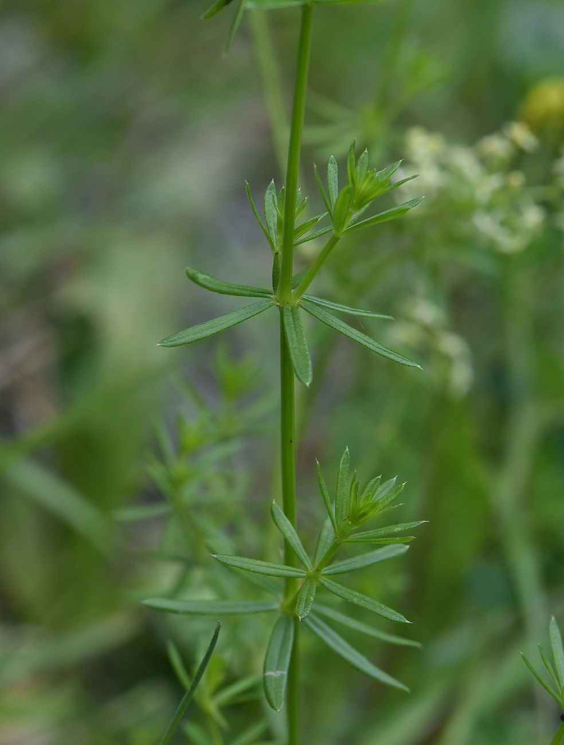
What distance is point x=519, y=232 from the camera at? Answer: 0.246 metres
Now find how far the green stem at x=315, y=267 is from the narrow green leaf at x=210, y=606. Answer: 0.052 metres
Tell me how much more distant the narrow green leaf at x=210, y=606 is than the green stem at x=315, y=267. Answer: 0.022 metres
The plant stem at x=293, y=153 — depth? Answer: 0.137 metres
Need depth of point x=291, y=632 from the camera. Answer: 0.160 metres
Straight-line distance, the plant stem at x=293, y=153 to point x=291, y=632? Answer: 0.064 metres
